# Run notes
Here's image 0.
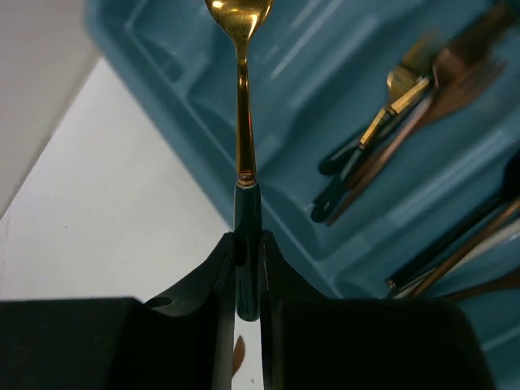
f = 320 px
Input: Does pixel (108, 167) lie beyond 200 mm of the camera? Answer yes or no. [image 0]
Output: Yes.
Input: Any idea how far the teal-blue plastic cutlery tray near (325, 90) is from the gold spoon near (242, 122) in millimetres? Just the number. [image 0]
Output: 156
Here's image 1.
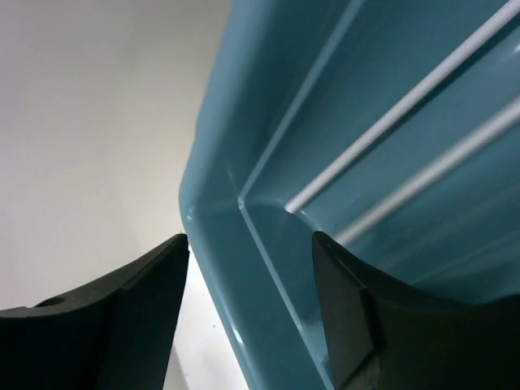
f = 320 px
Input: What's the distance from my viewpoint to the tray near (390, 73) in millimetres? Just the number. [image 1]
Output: 150
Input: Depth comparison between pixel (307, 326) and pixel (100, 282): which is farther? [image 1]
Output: pixel (307, 326)
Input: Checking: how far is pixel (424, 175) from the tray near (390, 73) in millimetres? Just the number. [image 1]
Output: 54
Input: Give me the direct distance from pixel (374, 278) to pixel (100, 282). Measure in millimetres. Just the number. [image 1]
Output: 77
